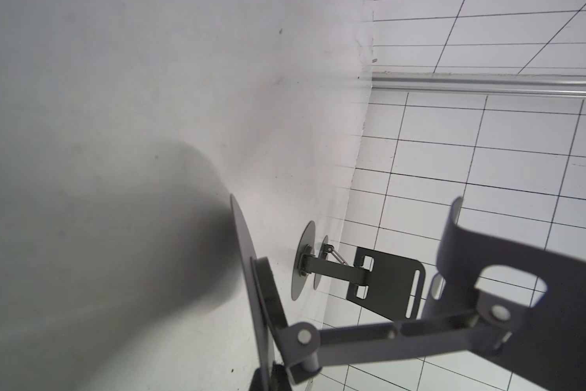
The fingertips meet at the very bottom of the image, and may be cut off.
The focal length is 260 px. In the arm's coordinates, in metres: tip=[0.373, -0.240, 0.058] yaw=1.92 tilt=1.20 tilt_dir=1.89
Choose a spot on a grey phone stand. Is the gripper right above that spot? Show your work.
Grey phone stand: at (359, 341)
Spot straight below the gripper: (174, 343)
Gap right in the image ≈ 0.015 m
Gap up in the image ≈ 0.015 m
Image right, in the arm's axes = (cos(yaw), sin(yaw)) = (cos(1.92), sin(1.92)) = (-0.342, 0.940)
Image up, in the arm's axes = (-sin(yaw), cos(yaw)) = (-0.940, -0.342)
Move = gap right × image right + gap up × image up = 0.015 × (-0.342, 0.940) + 0.015 × (-0.940, -0.342) = (-0.019, 0.009) m
Target = tip + move = (0.373, -0.240) + (-0.019, 0.009) = (0.354, -0.231) m
Length of the move = √((-0.019)² + 0.009²) = 0.021 m
Lined up (within 0.02 m)? 0.021 ≥ 0.02, so no
